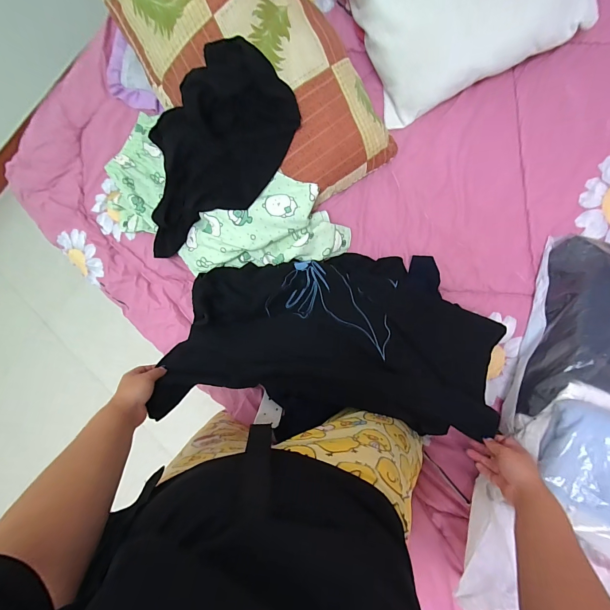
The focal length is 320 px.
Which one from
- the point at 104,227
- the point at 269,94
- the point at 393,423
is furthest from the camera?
the point at 104,227

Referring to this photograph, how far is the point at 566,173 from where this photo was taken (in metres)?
0.596

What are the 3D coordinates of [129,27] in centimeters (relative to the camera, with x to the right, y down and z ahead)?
(-30.9, -48.9, 57.0)

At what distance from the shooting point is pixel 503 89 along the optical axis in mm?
621

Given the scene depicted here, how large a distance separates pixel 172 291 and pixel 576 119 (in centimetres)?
85.6

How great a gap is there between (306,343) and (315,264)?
0.499 ft

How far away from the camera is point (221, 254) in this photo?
2.003 ft

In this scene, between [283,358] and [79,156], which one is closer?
[283,358]

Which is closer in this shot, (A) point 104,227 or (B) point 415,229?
(B) point 415,229

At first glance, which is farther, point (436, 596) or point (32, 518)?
point (436, 596)

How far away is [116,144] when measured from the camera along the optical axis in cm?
71.2

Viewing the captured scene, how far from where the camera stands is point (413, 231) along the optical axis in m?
0.632

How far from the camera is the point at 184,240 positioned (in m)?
0.659

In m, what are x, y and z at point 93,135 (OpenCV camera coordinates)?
(-0.459, -0.368, 0.703)

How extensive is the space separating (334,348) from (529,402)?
1.097 ft

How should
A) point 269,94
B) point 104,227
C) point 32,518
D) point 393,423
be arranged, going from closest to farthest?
point 32,518 < point 269,94 < point 393,423 < point 104,227

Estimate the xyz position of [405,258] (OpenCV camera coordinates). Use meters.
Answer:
(0.197, -0.091, 0.633)

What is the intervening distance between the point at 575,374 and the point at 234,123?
26.36 inches

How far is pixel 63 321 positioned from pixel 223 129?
1276 millimetres

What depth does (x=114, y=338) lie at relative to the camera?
1449 mm

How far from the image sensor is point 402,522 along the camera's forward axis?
0.438 meters

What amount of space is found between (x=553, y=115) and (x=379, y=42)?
0.357 metres

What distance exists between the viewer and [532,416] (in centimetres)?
52.6
